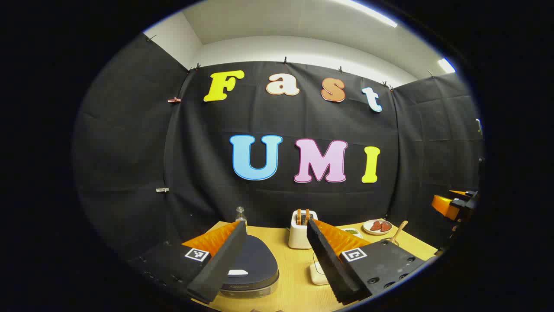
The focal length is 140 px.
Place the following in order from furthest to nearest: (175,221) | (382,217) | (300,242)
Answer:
(382,217) → (175,221) → (300,242)

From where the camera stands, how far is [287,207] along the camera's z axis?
836 mm

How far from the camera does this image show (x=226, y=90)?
34.09 inches

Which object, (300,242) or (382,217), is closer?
(300,242)

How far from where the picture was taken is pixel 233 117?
85.8 cm

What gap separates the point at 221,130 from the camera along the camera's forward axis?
850 mm

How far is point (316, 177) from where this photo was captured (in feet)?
2.805

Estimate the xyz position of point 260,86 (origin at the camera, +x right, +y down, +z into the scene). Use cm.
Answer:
(-12.6, -60.3, 87.9)

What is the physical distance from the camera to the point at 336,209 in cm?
84.3

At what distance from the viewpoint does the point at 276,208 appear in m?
0.833

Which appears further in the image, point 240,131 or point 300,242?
point 240,131

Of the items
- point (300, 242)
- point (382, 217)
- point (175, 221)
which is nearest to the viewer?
point (300, 242)

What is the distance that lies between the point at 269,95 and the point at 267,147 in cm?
42.1

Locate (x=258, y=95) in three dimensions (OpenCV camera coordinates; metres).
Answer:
(-0.136, -0.503, 0.873)

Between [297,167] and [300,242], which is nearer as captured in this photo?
[300,242]

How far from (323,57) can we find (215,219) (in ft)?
5.955

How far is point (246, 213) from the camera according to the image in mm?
823

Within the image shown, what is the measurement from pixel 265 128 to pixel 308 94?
1.414 ft

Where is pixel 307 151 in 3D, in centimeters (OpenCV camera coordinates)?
(19.1, -4.8, 86.3)

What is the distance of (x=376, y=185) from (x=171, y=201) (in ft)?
5.094

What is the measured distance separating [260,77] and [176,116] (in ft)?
2.413

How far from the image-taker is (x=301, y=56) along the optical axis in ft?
3.010

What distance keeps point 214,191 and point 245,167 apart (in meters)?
0.281
